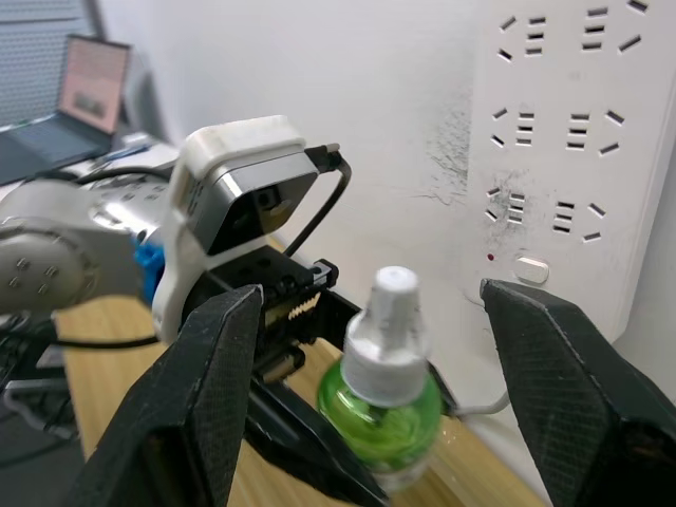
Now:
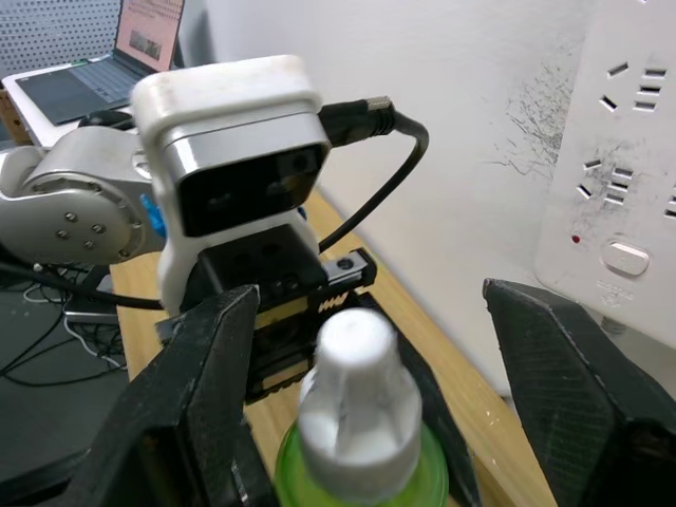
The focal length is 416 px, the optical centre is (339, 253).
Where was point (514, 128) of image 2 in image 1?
[435, 165]
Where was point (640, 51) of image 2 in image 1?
[515, 99]
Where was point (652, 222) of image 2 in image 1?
[545, 236]
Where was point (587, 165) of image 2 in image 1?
[490, 193]
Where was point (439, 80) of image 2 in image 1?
[368, 127]
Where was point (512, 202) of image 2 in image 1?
[441, 230]
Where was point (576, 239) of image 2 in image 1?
[490, 257]
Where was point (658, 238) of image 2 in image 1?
[552, 249]
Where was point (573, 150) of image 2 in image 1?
[477, 181]
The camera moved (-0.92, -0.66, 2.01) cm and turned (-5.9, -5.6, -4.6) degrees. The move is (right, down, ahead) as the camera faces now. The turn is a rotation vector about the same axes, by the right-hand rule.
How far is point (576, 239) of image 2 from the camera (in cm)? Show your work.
Match in image 1: (490, 257)
Lens distortion: small
With the camera's turn undone = (490, 257) rotated by (5.9, 5.6, 4.6) degrees = (539, 228)
Shift in x = 539 - 576 = -37 px
Pixels from centre = 539 - 339 = 200 px
Depth = (focal length * move right - pixels from centre * move ahead) / shift = (416 * (-0.92) - 200 * 2.01) / (-37) = (-382.72 - 402) / (-37) = -784.72 / (-37) = 21.2 cm
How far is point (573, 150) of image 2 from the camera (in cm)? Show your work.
Match in image 1: (477, 181)
Lens distortion: small
With the camera's turn undone = (477, 181) rotated by (5.9, 5.6, 4.6) degrees = (535, 146)
Shift in x = 535 - 573 = -38 px
Pixels from centre = 535 - 339 = 196 px
Depth = (focal length * move right - pixels from centre * move ahead) / shift = (416 * (-0.92) - 196 * 2.01) / (-38) = (-382.72 - 393.96) / (-38) = -776.68 / (-38) = 20.4 cm
